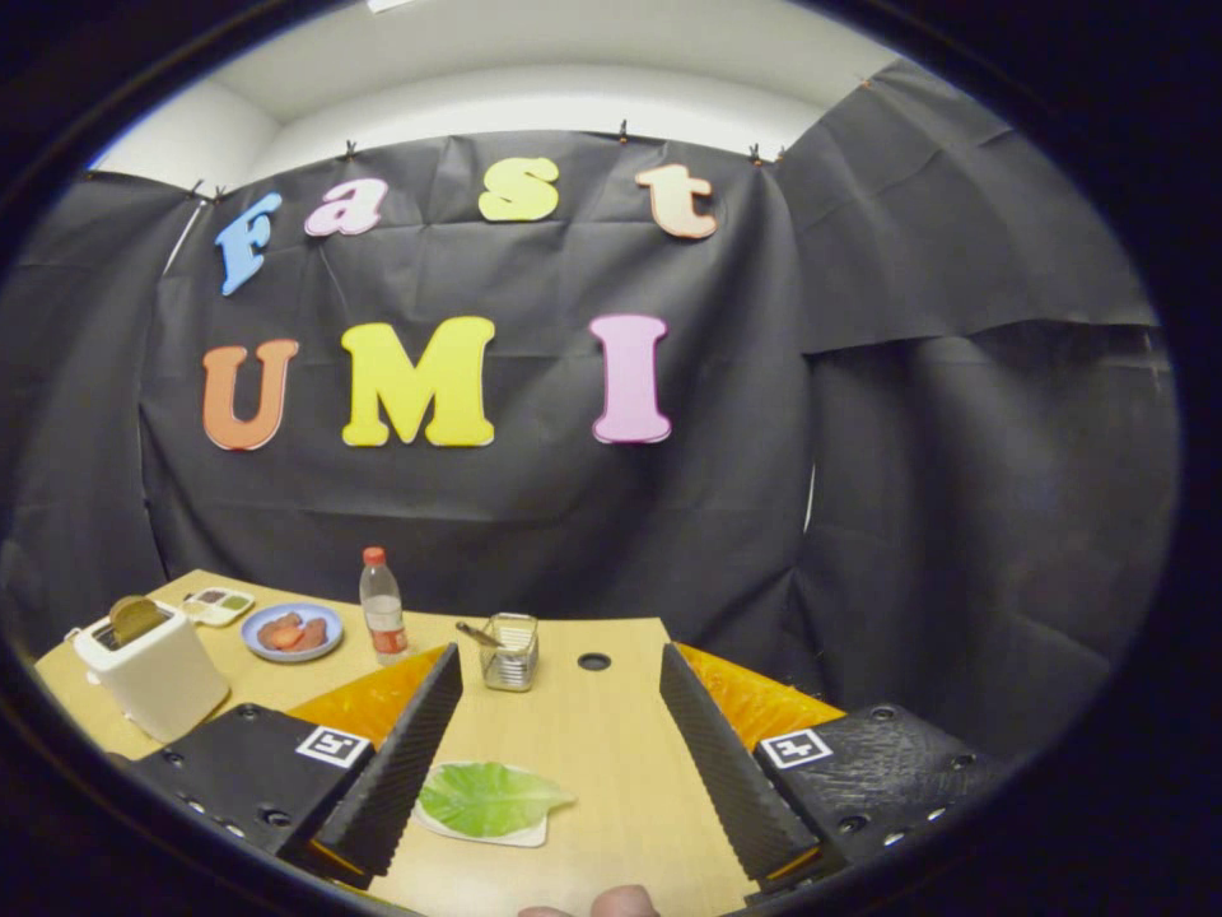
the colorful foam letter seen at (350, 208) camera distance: 751 mm.
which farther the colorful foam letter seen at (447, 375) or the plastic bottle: The colorful foam letter.
